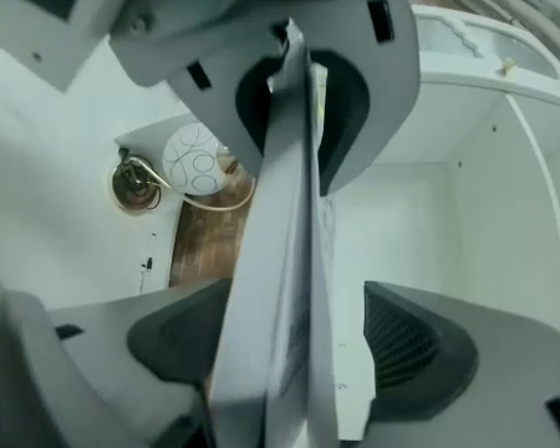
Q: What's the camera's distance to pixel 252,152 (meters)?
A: Somewhere near 0.106 meters.
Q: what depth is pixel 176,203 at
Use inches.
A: I'd say 20.9 inches.
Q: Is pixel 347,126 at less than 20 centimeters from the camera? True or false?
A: True
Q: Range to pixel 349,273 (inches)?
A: Estimated at 15.1 inches.
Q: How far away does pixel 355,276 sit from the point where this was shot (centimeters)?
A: It's roughly 37.8 centimeters from the lens.
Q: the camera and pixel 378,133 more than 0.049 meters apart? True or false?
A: True
